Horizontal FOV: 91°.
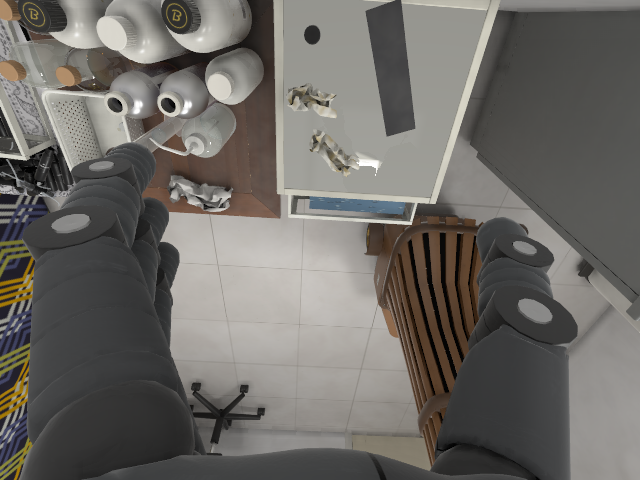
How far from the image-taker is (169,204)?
2.583ft

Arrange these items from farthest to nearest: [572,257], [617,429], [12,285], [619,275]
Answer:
[617,429] > [572,257] > [12,285] > [619,275]

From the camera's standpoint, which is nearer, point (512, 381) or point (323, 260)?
point (512, 381)

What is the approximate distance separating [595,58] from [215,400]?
254.6 cm

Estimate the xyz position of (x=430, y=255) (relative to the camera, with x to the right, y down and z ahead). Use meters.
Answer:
(0.359, 0.050, 1.016)

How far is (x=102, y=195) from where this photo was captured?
8.2cm

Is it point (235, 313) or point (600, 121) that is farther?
point (235, 313)

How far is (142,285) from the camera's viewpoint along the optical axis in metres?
0.06

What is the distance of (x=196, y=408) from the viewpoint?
229.1cm

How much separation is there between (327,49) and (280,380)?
1889 mm

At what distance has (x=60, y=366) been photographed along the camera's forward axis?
0.140 feet

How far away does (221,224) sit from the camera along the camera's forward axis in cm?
134.6

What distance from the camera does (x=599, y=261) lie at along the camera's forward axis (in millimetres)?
600

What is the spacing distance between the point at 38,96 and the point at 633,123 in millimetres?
1132

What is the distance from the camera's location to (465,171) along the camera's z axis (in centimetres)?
119.3

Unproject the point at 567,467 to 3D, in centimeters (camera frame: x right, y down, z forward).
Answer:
(4.6, 4.2, 5.8)

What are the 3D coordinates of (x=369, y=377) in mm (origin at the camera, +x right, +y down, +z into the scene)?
(321, 892, 2027)

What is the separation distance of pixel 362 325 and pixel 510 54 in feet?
4.39

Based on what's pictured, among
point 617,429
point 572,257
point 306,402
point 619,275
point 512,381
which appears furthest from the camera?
point 306,402

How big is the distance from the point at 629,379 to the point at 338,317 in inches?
55.69

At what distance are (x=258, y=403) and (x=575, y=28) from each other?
97.13 inches

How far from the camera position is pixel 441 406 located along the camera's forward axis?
773 millimetres

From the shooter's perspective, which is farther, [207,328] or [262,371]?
[262,371]
